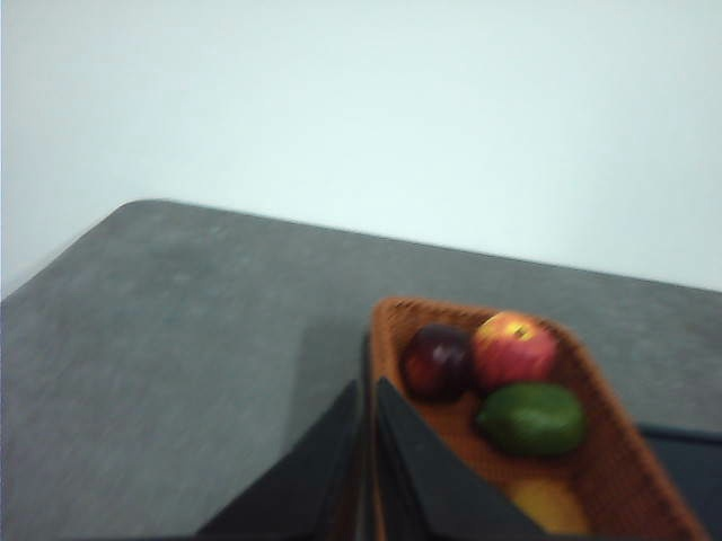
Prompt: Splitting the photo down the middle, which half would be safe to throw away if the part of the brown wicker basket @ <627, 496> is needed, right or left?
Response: left

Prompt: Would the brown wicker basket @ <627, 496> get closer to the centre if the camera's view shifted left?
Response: no

